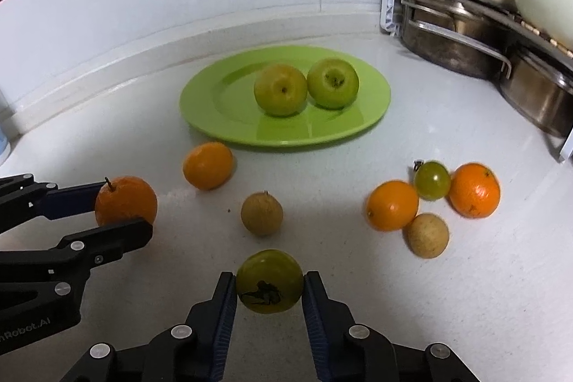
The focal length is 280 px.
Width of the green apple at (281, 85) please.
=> 4.7 centimetres
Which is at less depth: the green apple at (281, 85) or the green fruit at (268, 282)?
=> the green fruit
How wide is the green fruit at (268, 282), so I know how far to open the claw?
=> 2.8 centimetres
